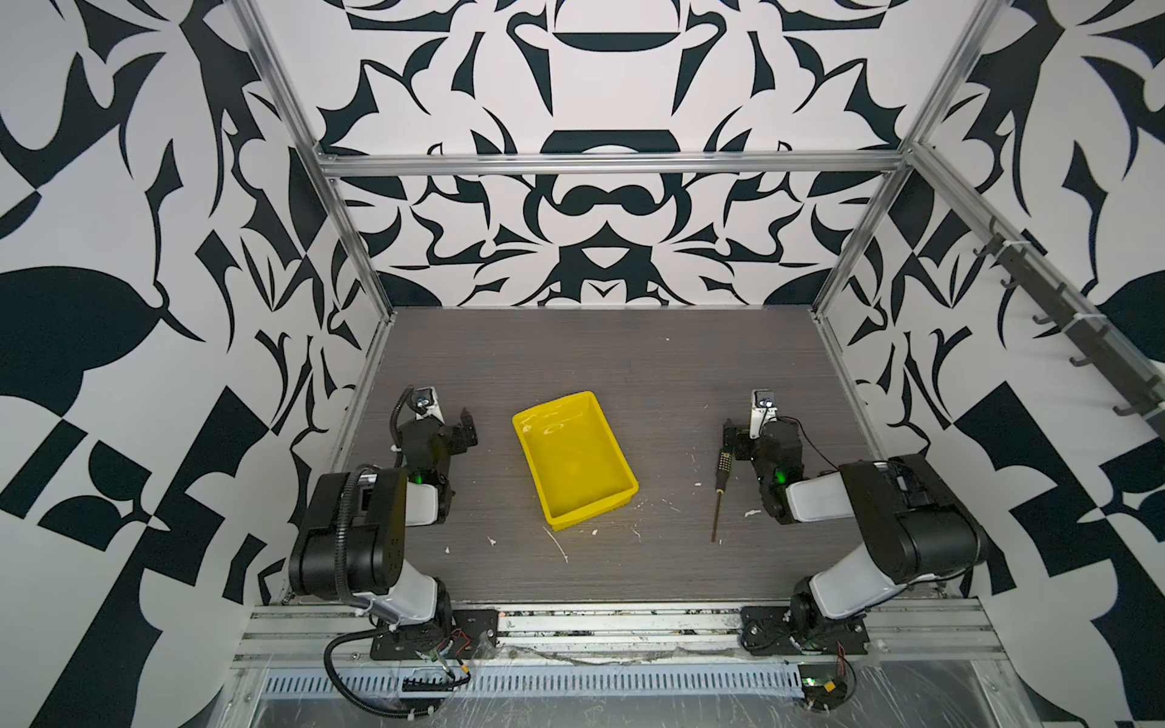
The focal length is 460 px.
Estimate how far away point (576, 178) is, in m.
1.004
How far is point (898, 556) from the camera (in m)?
0.465
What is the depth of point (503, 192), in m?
1.022
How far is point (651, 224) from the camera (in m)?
1.087
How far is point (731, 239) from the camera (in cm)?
113.0
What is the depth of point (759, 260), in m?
1.163
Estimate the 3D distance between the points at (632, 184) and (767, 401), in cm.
54.5
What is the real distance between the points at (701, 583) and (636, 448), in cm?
28.0
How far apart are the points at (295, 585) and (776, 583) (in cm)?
73.6
